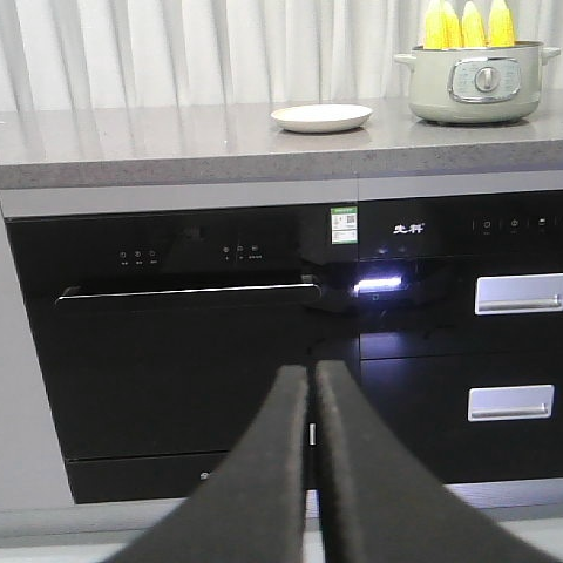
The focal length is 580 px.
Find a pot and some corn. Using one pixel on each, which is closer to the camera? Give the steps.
Pot: at (475, 85), depth ≈ 99.6 cm
Corn: at (501, 32), depth ≈ 110.9 cm
Comparison: 99.6 < 110.9
Closer: pot
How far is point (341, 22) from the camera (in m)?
1.424
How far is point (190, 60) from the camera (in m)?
1.464
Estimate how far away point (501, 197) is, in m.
0.974
